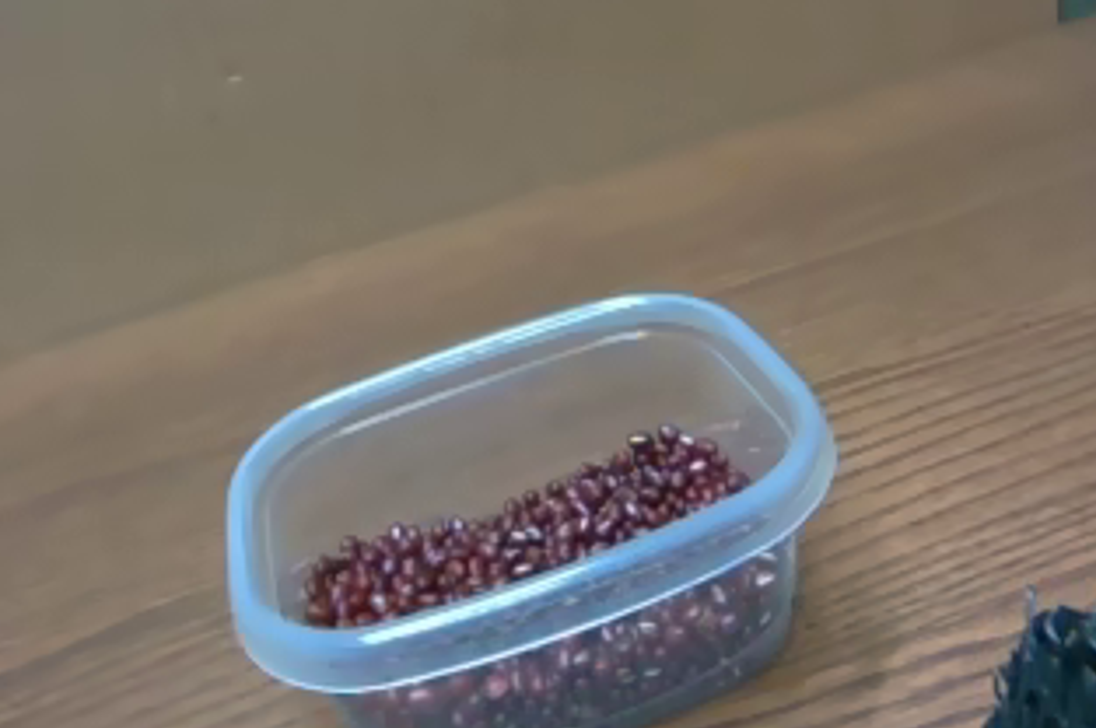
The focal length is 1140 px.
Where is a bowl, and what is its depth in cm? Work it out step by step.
Position in the image: (488, 680)
Endpoints: (240, 640), (831, 443)
Apparent size = sqrt((831 - 240)^2 + (640 - 443)^2) = 623 px
Real size: about 15.2 cm
Distance = focal length * real size / apparent size = 1140 * 15.2 / 623 = 27.8 cm
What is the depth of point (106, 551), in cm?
44.4
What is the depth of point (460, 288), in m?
0.569
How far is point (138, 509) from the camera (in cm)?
46.7
